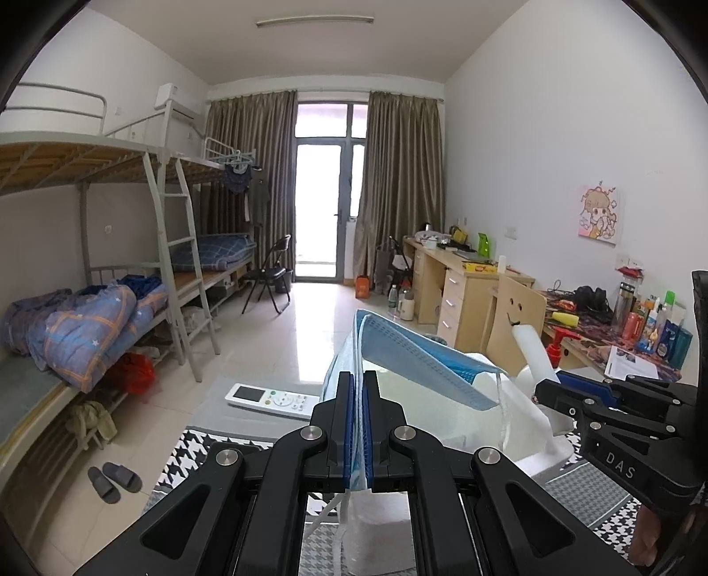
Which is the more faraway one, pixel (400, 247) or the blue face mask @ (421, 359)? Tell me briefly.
Pixel (400, 247), I'd say.
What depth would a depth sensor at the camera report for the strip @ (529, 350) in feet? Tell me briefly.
It's about 0.6 feet away.
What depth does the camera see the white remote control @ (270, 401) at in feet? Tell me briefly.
I'd say 1.3 feet.
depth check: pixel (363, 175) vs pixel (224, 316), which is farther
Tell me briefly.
Probably pixel (363, 175).
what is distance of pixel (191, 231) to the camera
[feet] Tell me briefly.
Around 5.1 feet.
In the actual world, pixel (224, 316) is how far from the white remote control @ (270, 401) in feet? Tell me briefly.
Around 8.0 feet.
